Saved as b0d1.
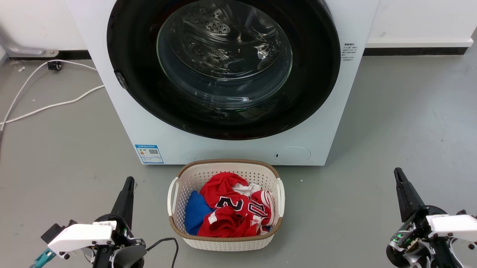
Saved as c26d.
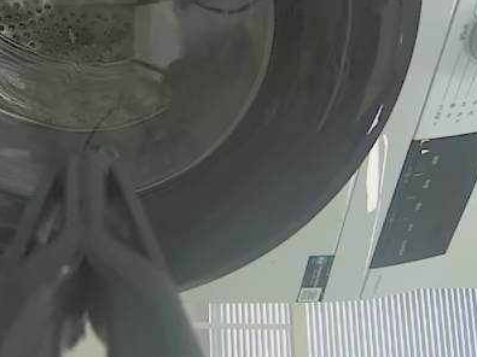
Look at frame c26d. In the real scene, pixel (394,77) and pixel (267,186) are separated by 0.124 m, point to point.
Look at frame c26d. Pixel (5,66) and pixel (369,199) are 0.340 m apart.
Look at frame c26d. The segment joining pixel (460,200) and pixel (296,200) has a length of 0.187 m.
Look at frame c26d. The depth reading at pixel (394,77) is 0.442 m.
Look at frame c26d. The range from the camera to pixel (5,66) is 0.476 m.
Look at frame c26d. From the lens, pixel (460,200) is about 0.595 m away.
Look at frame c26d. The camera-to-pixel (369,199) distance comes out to 0.558 m.
